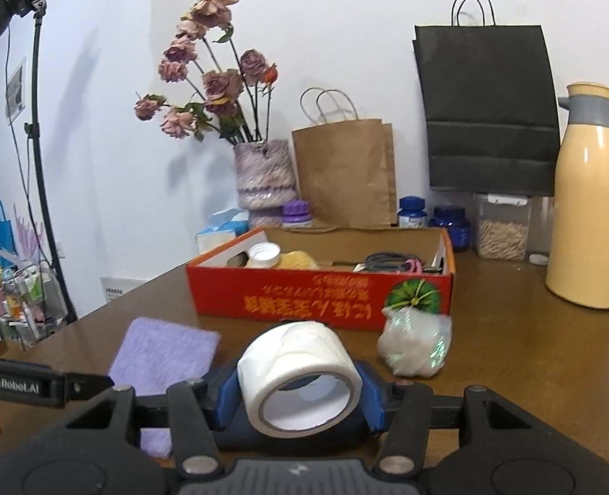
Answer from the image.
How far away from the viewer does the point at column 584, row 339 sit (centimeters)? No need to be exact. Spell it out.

twenty-seven centimetres

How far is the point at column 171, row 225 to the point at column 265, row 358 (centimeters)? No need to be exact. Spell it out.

ninety-seven centimetres

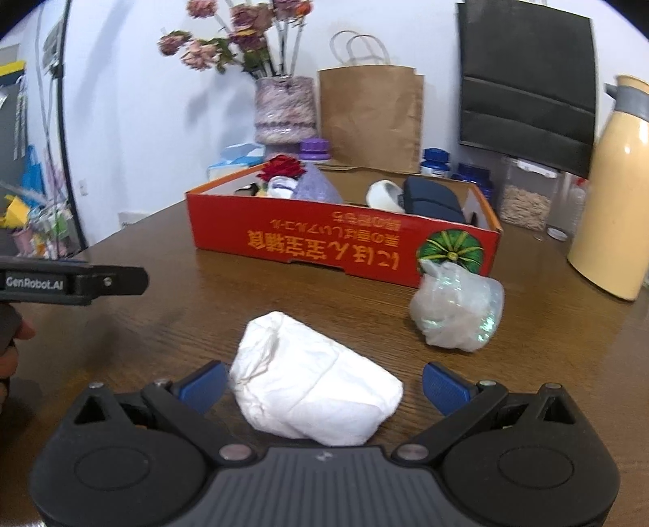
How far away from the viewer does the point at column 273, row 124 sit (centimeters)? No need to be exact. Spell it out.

fifty-two centimetres

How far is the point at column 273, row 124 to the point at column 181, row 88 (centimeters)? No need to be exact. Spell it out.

forty-six centimetres

